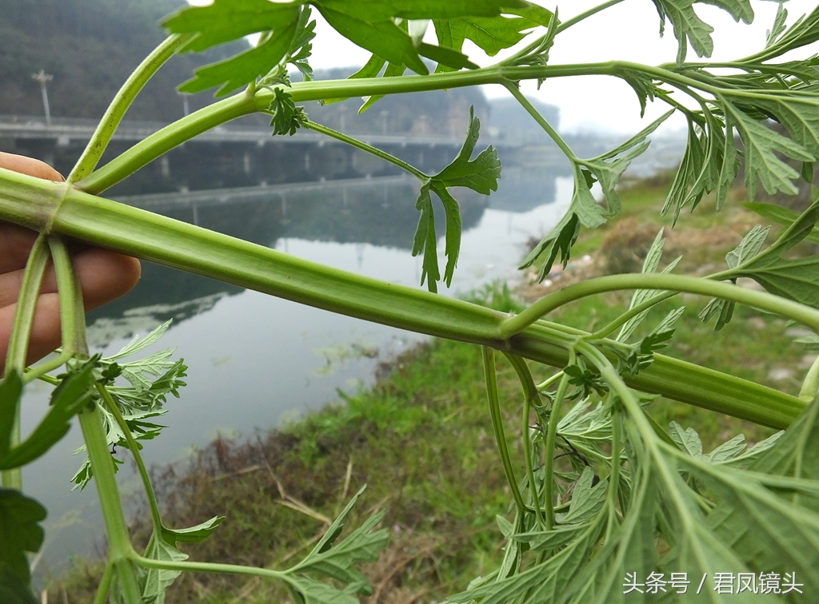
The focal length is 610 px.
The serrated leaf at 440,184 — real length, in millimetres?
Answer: 55 mm
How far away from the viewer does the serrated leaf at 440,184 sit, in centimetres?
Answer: 19.3 cm
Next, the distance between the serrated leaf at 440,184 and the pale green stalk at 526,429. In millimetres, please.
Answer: 81 mm
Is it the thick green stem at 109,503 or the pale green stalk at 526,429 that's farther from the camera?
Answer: the pale green stalk
